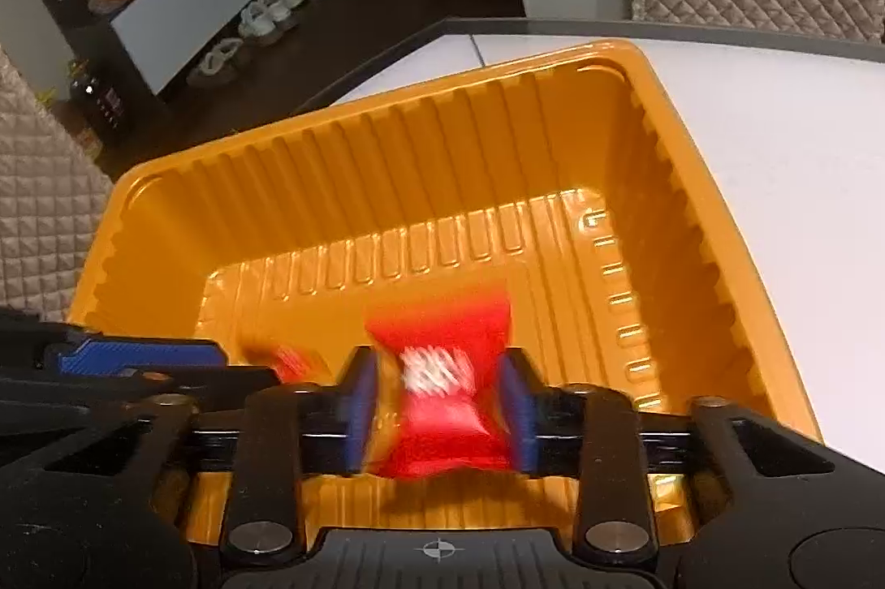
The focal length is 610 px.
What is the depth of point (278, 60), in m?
2.028
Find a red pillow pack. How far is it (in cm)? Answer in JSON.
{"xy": [450, 349], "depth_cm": 13.7}
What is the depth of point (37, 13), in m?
1.749
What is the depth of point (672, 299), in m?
0.216
